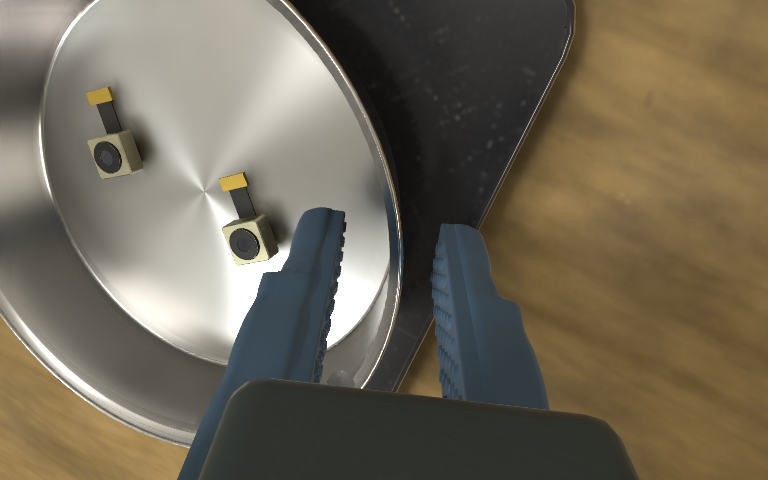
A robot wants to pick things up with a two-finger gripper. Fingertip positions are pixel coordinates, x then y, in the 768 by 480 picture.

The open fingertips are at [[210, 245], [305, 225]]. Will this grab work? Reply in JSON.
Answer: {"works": true}

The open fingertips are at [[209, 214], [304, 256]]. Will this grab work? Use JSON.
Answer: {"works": true}

